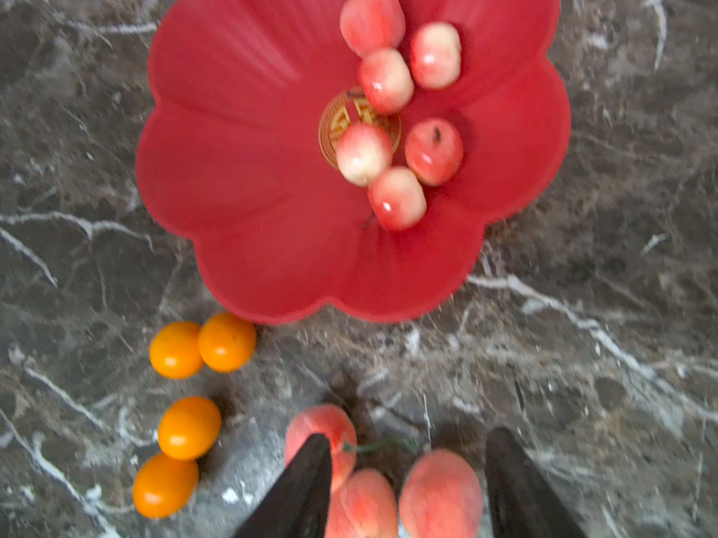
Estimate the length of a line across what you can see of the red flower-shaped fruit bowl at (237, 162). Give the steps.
Actual size ≈ 24.4 cm
Opposite edges: (141, 136), (569, 136)
Size in pixels = 569 - 141 = 428 px
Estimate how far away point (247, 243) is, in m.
0.208
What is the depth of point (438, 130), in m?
0.193
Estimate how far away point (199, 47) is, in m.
0.228
